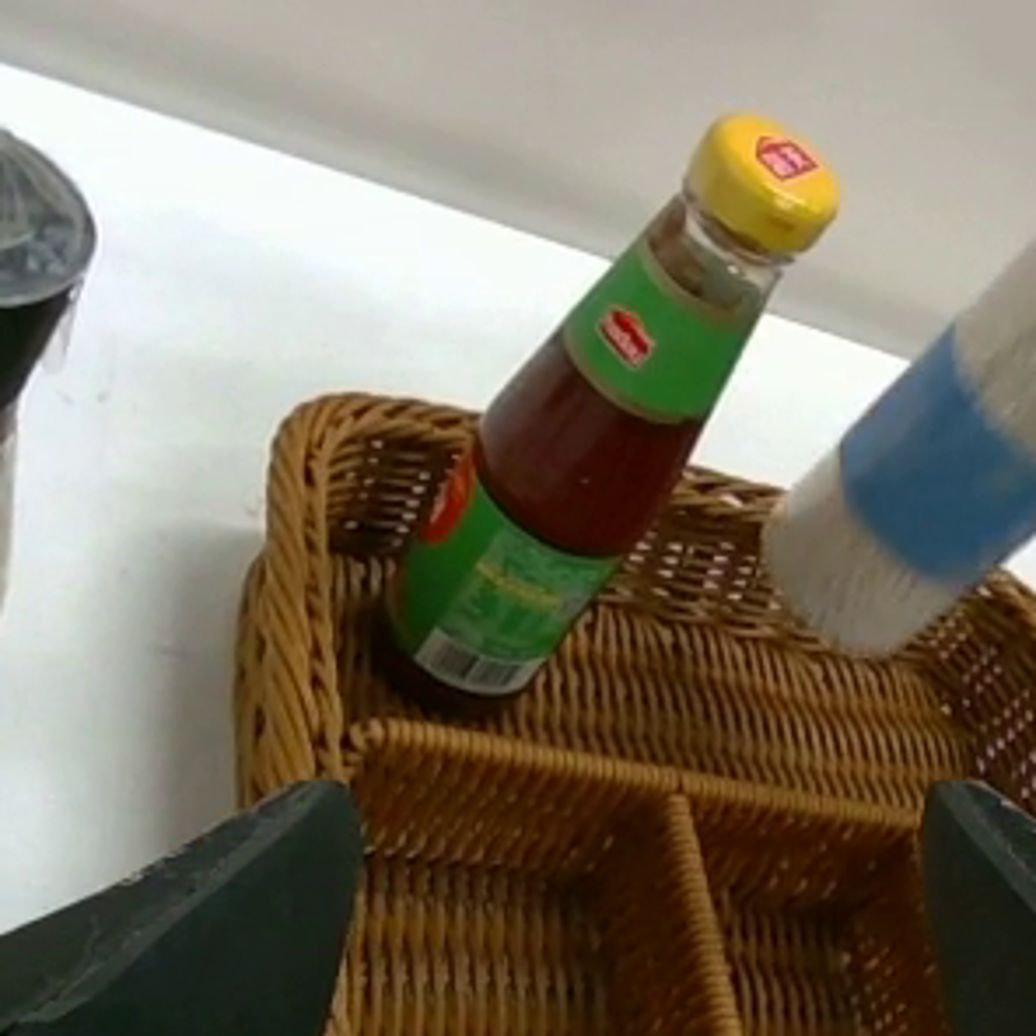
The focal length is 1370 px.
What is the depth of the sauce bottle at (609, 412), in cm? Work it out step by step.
Physical size: about 4.4 cm
Opposite edges: (536, 356), (680, 466)
Apparent size = sqrt((680 - 536)^2 + (466 - 356)^2) = 181 px
Distance = focal length * physical size / apparent size = 1370 * 4.4 / 181 = 33.3 cm
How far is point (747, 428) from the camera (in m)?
0.607
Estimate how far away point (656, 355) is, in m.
0.314
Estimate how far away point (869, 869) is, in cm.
41.0
